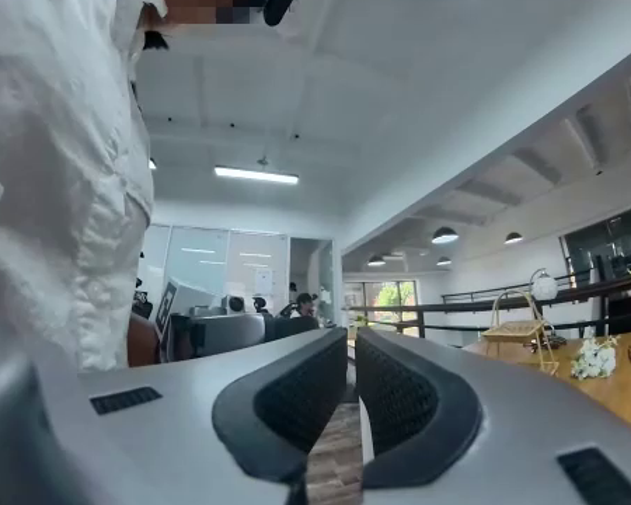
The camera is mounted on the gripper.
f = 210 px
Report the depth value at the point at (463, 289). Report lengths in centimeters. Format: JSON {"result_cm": 554.5}
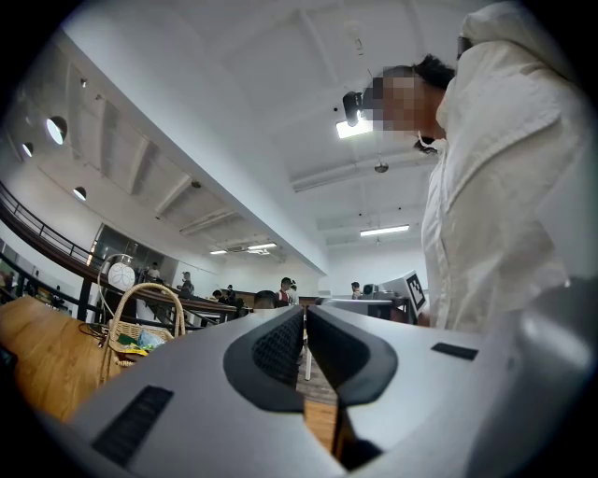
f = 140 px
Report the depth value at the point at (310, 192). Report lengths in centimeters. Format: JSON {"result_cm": 304.0}
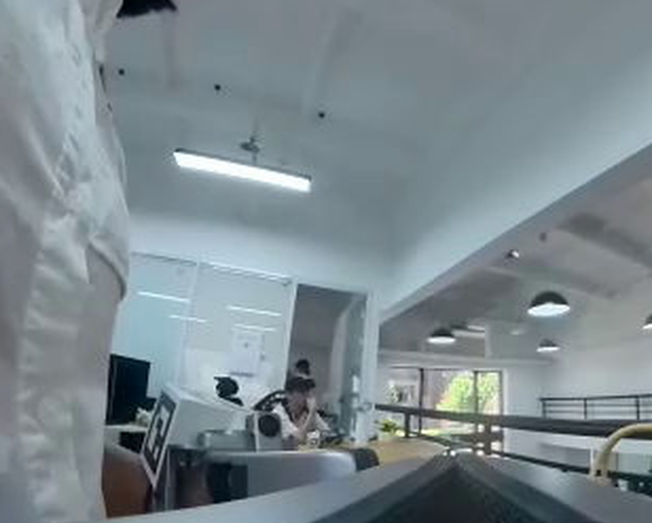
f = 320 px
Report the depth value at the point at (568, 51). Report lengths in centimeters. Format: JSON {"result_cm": 149.7}
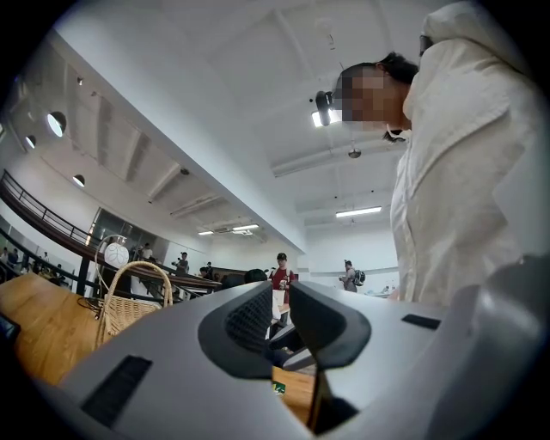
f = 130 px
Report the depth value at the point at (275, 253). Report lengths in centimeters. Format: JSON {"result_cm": 493.2}
